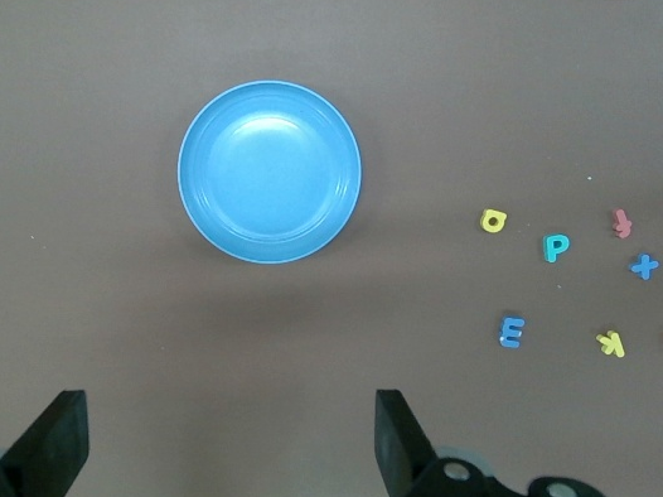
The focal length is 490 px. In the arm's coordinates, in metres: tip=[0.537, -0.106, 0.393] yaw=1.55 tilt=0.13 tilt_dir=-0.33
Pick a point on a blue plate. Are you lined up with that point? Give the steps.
Blue plate: at (269, 170)
Going straight down, the gripper lands at: (267, 198)
Offset right in the picture ≈ 0.001 m
Offset up in the picture ≈ 0.030 m
Picture right, in the arm's axes = (cos(yaw), sin(yaw)) = (cos(1.55), sin(1.55)) = (0.021, 1.000)
Picture up, in the arm's axes = (-sin(yaw), cos(yaw)) = (-1.000, 0.021)
Move = offset right × picture right + offset up × picture up = 0.001 × (0.021, 1.000) + 0.030 × (-1.000, 0.021) = (-0.030, 0.002) m
New position = tip + move = (0.537, -0.106) + (-0.030, 0.002) = (0.507, -0.104) m
Length of the move = √((-0.030)² + 0.002²) = 0.030 m
Lined up (within 0.02 m)? 0.030 ≥ 0.02, so no
